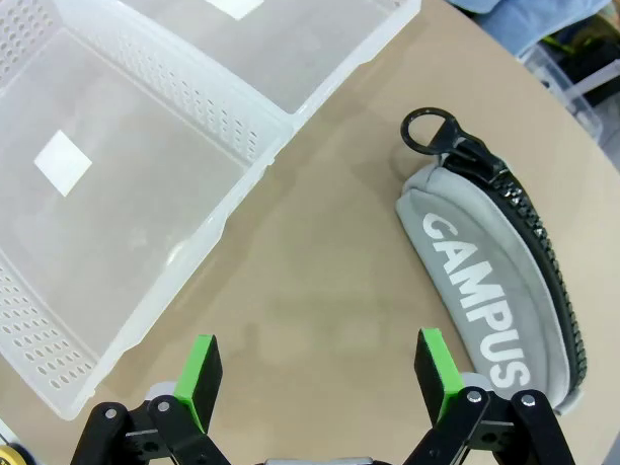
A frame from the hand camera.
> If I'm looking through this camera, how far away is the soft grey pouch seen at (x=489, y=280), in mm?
About 236 mm
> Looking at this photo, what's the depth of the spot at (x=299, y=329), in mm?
About 258 mm
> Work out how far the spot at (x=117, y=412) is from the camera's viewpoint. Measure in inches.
About 3.4 in
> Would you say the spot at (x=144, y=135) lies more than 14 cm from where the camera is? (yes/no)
Yes
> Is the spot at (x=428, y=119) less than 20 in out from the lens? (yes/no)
Yes
